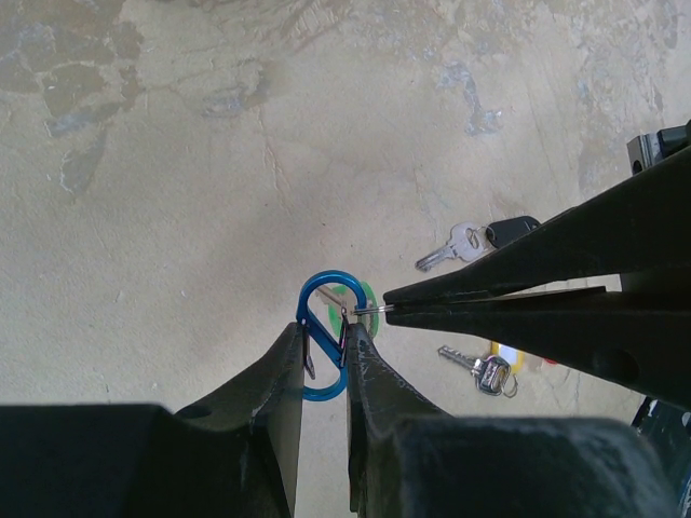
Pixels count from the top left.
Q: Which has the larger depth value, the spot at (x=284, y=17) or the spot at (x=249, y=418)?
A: The spot at (x=284, y=17)
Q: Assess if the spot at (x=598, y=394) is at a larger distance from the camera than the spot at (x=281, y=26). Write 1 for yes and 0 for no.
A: 1
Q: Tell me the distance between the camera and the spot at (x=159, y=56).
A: 21.6 centimetres
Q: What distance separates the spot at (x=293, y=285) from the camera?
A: 23.0 centimetres
